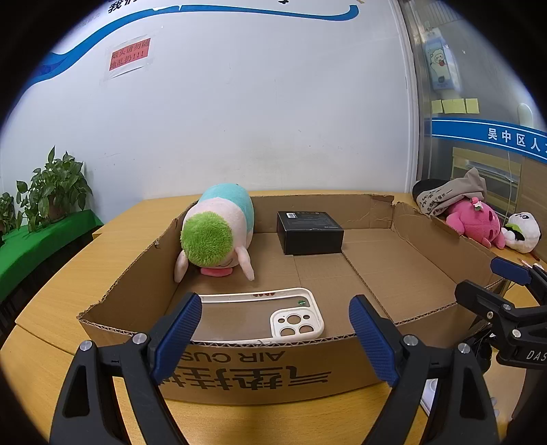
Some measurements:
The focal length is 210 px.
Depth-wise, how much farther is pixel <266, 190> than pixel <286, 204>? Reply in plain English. How much farther pixel <266, 190> is than pixel <286, 204> from the camera: 45.0 cm.
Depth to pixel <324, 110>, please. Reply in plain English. The depth of pixel <324, 110> is 75.4 cm.
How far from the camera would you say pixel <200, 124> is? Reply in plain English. The depth at pixel <200, 124> is 72.2 cm.
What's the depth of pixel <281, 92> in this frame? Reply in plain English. The distance from the camera to pixel <281, 92> is 70.7 cm.
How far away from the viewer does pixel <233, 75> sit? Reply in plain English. In camera coordinates, pixel <233, 75> has a depth of 65.1 cm.
